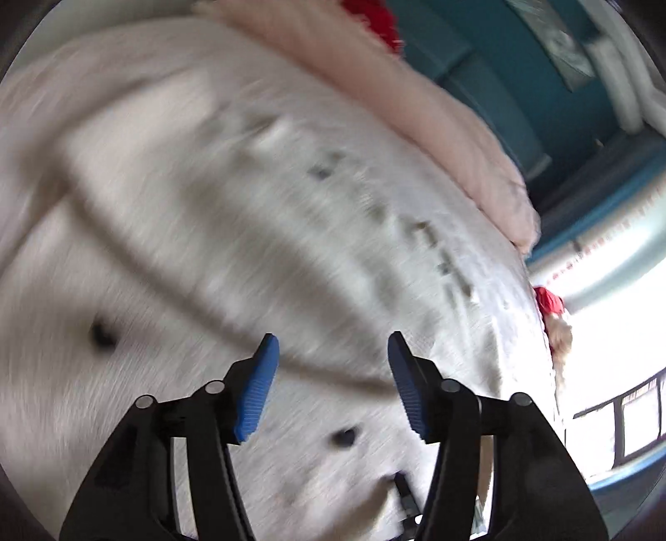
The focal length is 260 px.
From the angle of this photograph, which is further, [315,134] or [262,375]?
[315,134]

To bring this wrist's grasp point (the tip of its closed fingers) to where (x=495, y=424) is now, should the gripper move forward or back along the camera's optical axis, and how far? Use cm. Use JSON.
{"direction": "back", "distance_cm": 7.2}

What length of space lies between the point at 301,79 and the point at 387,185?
32.2 cm

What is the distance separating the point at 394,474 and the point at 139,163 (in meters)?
0.329

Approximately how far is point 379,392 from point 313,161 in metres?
0.271

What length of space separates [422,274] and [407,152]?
1.363 feet

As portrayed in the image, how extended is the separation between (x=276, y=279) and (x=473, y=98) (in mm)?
1640

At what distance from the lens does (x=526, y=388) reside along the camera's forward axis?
46.7cm

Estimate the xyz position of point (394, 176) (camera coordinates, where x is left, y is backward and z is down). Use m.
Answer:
(-0.113, -0.446, -0.177)

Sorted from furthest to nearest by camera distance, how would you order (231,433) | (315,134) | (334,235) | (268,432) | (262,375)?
1. (315,134)
2. (334,235)
3. (268,432)
4. (262,375)
5. (231,433)

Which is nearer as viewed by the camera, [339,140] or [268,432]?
[268,432]

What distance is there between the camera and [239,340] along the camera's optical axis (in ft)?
0.511

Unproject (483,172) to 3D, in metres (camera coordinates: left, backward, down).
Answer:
(-0.561, -0.791, -0.369)

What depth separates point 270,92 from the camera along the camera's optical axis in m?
0.334

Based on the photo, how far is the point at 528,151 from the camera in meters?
1.241

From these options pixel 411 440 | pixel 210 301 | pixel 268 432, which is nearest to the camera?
pixel 268 432

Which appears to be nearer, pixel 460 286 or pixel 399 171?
pixel 460 286

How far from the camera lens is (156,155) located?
16.8cm

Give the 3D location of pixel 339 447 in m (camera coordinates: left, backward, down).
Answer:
(-0.004, -0.145, 0.120)

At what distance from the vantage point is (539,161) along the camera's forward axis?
49.96 inches

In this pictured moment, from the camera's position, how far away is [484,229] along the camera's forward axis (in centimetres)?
77.4

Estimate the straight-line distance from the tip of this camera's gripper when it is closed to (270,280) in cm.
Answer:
8.2

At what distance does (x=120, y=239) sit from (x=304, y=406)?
16.8 centimetres

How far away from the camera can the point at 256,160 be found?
0.794 ft

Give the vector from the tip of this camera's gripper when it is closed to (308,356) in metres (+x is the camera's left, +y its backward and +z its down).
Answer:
(0.018, -0.050, 0.028)

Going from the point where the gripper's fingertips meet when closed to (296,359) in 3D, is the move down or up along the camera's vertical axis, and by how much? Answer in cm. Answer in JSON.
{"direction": "down", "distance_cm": 2.7}

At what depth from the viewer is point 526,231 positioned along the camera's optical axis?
1041 millimetres
